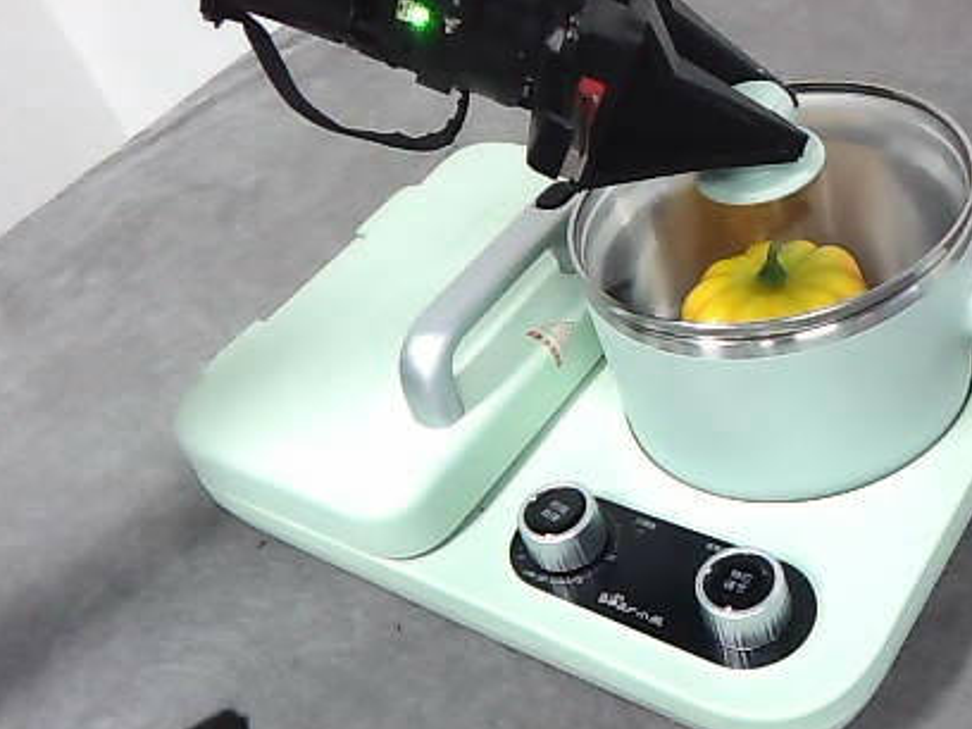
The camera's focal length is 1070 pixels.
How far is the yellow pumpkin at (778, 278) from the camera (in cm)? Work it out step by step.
Actual size ≈ 6.9 cm
Edge pixels: (693, 291), (858, 267)
Size in pixels = sqrt((858 - 693)^2 + (291 - 267)^2) = 167 px
Depth = focal length * actual size / size in pixels = 1070 * 6.9 / 167 = 44.2 cm
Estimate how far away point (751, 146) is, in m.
0.39
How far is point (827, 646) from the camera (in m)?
0.39
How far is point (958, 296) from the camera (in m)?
0.39
